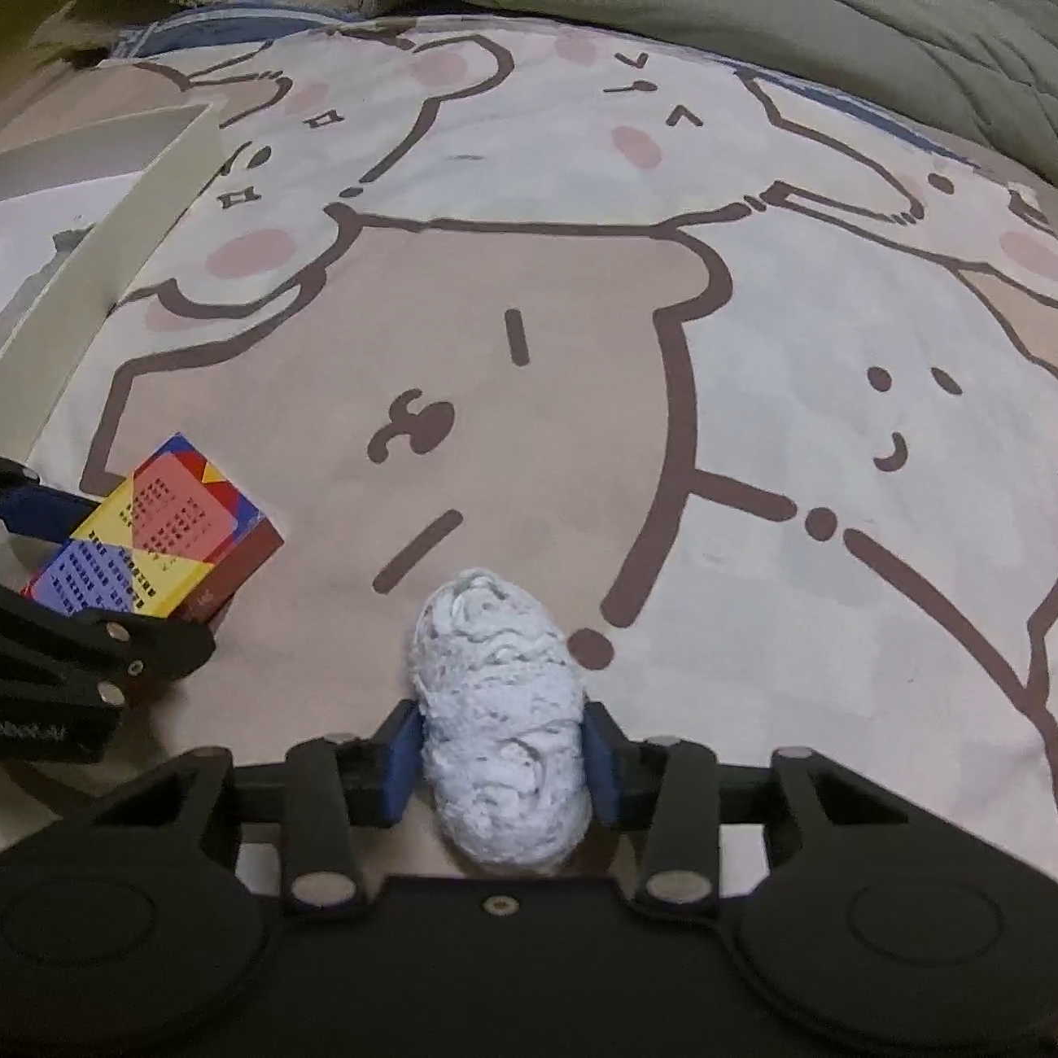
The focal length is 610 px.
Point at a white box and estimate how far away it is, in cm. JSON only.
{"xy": [124, 177], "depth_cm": 30.8}
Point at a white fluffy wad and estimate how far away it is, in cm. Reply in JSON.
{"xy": [495, 674], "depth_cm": 13.1}
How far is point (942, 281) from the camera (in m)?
0.262
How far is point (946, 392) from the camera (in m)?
0.225
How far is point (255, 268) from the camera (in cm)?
25.5
